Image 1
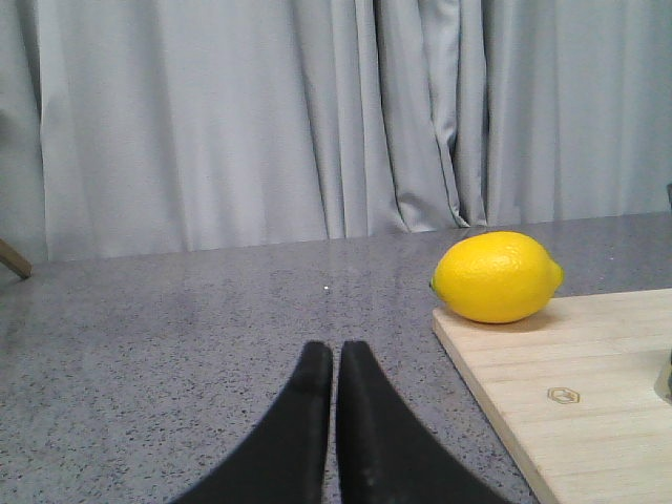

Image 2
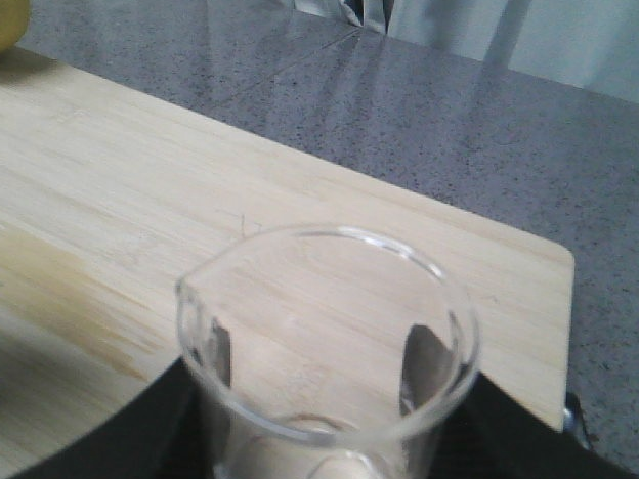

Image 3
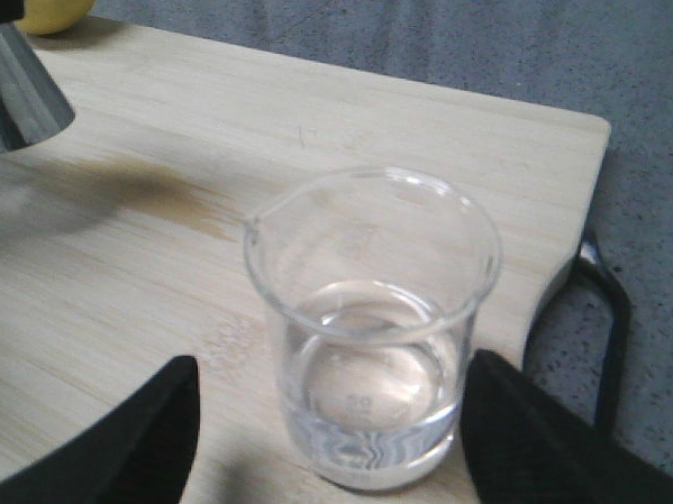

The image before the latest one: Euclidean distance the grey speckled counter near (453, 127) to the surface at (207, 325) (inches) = 11.5
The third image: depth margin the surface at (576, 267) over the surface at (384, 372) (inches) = 1.7
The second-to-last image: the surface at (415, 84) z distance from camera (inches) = 16.5
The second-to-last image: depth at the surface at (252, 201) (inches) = 8.4
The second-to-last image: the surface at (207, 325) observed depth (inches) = 4.4
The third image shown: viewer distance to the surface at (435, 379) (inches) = 5.9
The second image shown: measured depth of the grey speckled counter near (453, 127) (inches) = 14.1
